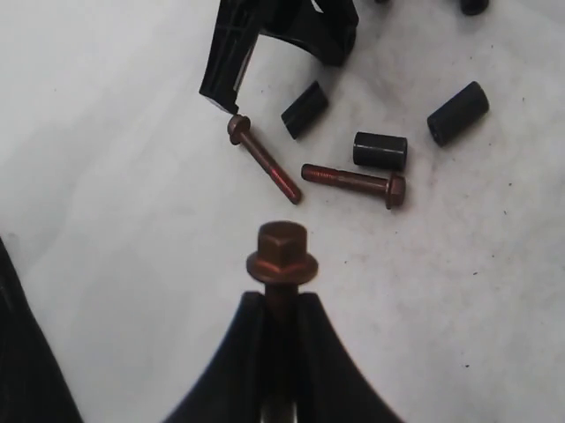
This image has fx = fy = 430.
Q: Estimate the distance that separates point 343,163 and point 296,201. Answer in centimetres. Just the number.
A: 3.8
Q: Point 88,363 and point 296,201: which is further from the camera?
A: point 88,363
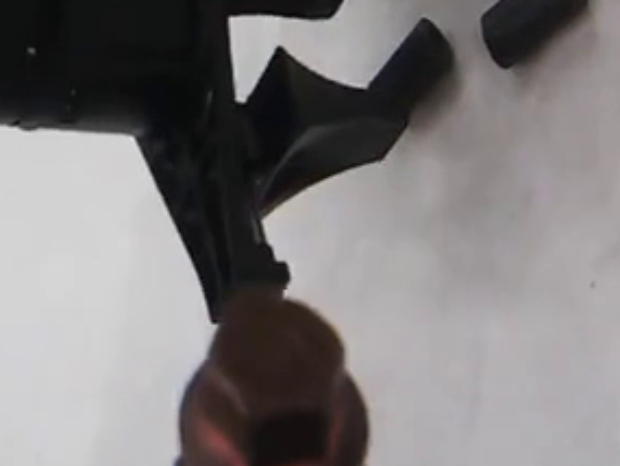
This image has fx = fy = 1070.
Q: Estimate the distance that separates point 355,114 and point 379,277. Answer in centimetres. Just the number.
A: 8.5
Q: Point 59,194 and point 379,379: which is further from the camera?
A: point 59,194
